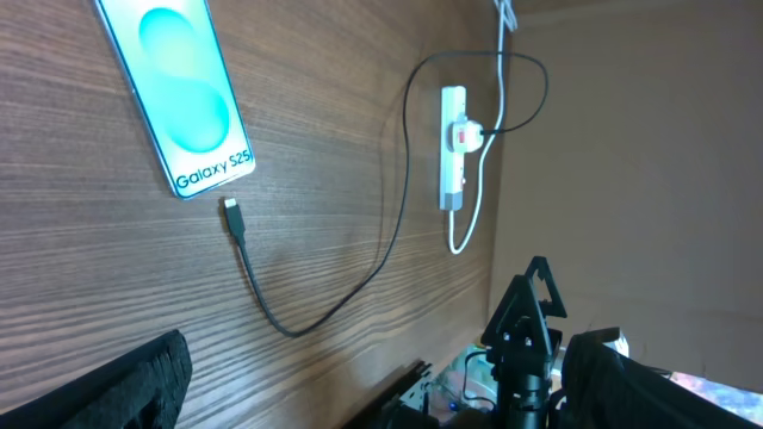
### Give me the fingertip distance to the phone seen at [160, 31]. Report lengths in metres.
0.253 m

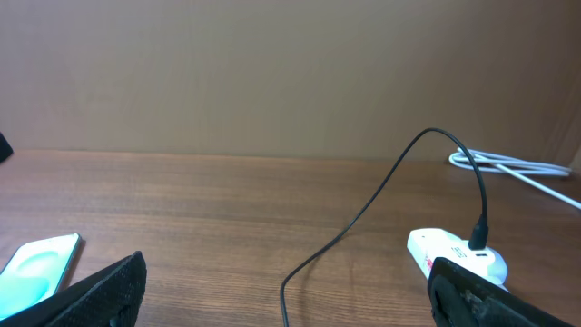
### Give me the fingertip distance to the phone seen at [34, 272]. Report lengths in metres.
0.378 m

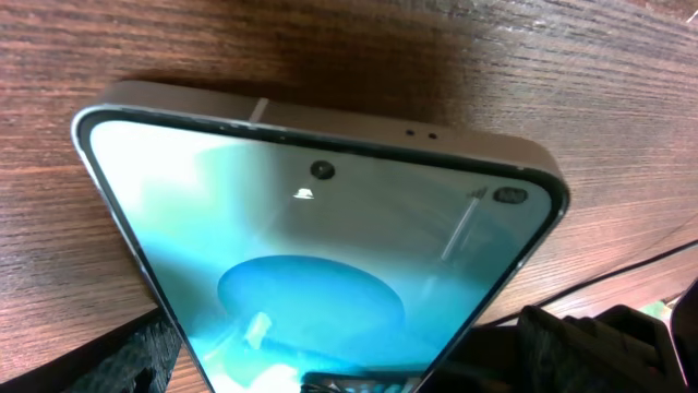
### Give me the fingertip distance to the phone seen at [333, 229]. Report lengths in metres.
0.043 m

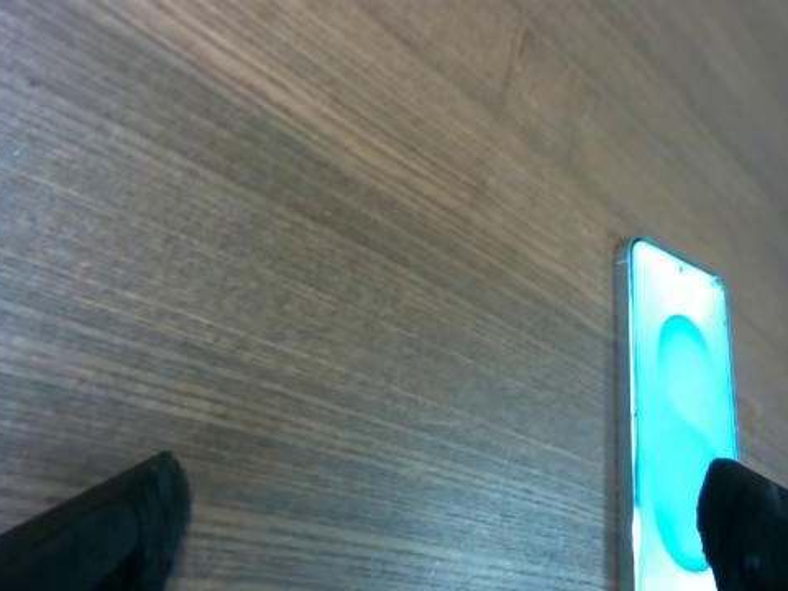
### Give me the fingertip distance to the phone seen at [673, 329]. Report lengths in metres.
0.147 m

